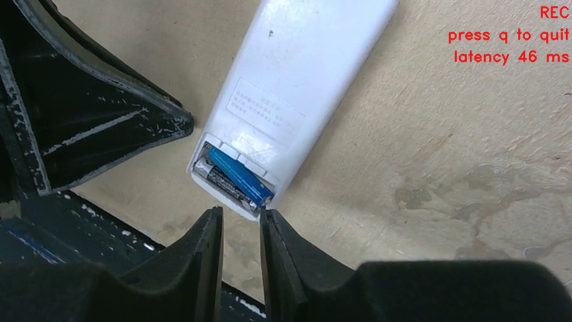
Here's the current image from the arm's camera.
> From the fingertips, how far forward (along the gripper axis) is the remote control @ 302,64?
0.053 metres.
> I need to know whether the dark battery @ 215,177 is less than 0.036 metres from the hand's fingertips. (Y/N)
N.
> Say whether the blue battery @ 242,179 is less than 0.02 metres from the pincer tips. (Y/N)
N.
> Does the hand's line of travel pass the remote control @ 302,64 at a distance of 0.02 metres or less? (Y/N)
N.
